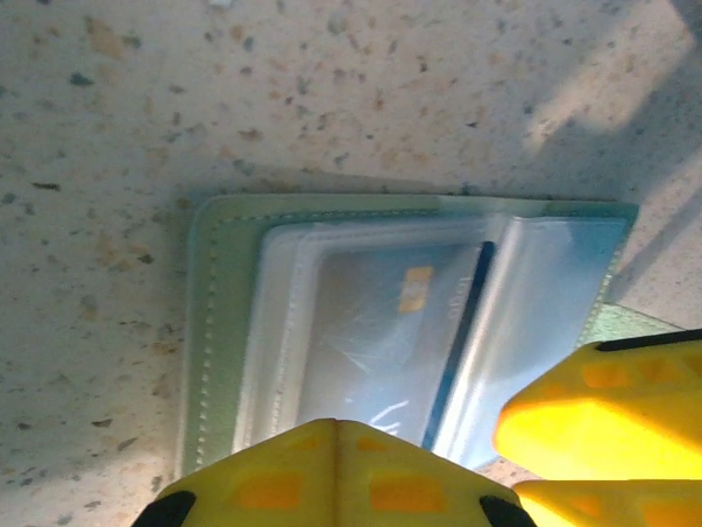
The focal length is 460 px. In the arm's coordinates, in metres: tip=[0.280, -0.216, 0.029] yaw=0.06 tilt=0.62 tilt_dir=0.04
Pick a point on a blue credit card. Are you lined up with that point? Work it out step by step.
Blue credit card: pixel (376, 327)
Spot straight below the gripper: (298, 404)
Offset right in the image ≈ 0.022 m
Offset up in the image ≈ 0.013 m
Image right, in the arm's axes = (cos(yaw), sin(yaw)) = (cos(0.06), sin(0.06)) = (0.998, 0.060)
Image up, in the arm's axes = (-sin(yaw), cos(yaw)) = (-0.060, 0.998)
Move = offset right × image right + offset up × image up = 0.022 × (0.998, 0.060) + 0.013 × (-0.060, 0.998) = (0.021, 0.014) m
New position = tip + move = (0.280, -0.216) + (0.021, 0.014) = (0.301, -0.202) m
Distance to move = √(0.021² + 0.014²) = 0.025 m
Lined up (within 0.02 m)? 0.025 ≥ 0.02, so no
